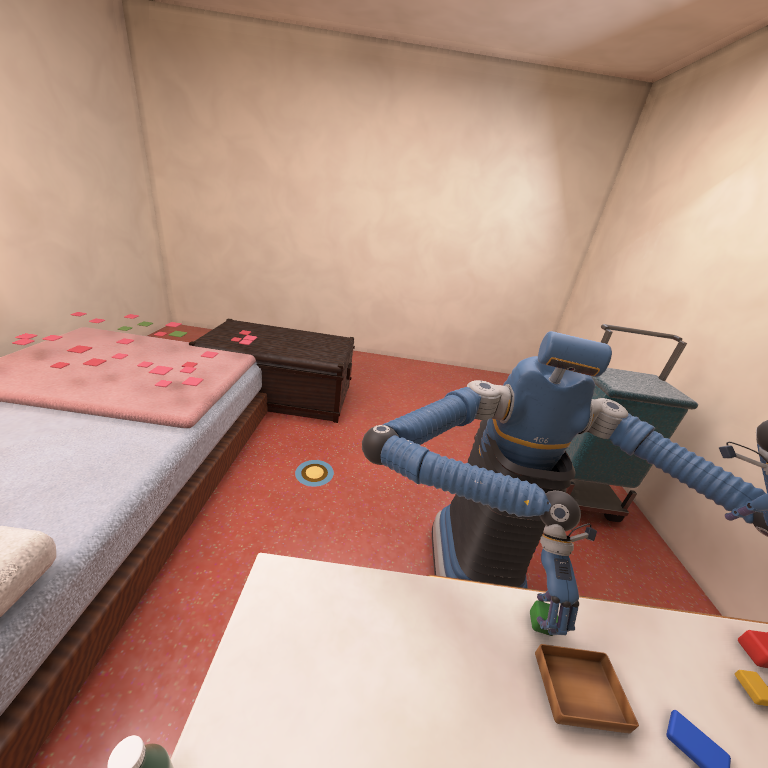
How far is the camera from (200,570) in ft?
5.450

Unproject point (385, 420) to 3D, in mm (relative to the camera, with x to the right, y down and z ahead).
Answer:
(13, 325, 3037)

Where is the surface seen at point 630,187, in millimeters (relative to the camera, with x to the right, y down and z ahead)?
(2245, -1790, 3111)

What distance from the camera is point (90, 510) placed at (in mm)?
1354

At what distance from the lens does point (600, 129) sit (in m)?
3.187

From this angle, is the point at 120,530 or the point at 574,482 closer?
the point at 120,530

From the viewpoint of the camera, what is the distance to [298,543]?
6.104ft

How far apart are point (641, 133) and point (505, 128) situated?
1.189m

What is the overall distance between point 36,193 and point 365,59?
9.427 ft

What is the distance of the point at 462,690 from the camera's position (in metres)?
0.677

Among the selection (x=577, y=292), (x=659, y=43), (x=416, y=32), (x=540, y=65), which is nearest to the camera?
(x=659, y=43)

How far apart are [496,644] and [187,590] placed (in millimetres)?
1462

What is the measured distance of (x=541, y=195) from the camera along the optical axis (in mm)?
3456

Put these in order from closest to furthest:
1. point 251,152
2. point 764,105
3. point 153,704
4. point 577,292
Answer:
point 153,704 < point 764,105 < point 251,152 < point 577,292

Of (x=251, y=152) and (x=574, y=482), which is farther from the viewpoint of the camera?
(x=251, y=152)

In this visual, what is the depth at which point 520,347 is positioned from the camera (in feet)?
13.792

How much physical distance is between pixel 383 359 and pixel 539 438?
300.8 centimetres

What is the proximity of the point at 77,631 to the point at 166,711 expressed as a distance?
428 millimetres

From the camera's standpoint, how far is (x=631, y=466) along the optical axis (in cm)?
208.0

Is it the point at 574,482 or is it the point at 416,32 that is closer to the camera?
the point at 574,482

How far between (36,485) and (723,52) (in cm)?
472.9

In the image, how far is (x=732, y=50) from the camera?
2.275 m

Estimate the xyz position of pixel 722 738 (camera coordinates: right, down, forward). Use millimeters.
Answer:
(661, 692, 667)
